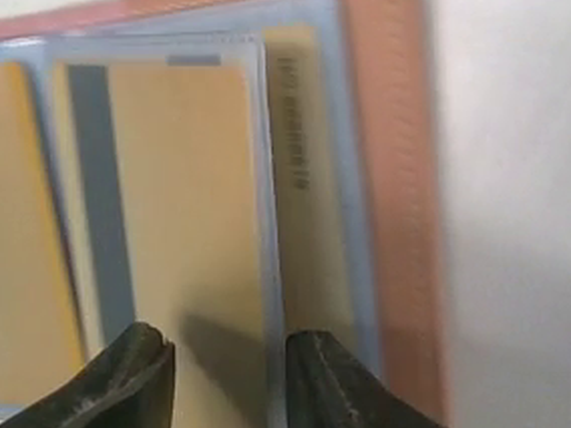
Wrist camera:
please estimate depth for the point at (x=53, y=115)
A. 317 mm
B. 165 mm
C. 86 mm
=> B
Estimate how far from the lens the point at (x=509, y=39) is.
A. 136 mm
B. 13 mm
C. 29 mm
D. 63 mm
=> A
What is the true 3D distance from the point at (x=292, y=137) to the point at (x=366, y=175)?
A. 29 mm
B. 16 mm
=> B
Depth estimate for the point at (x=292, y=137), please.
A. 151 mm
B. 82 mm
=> A
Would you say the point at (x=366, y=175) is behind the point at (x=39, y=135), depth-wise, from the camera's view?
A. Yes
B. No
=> B
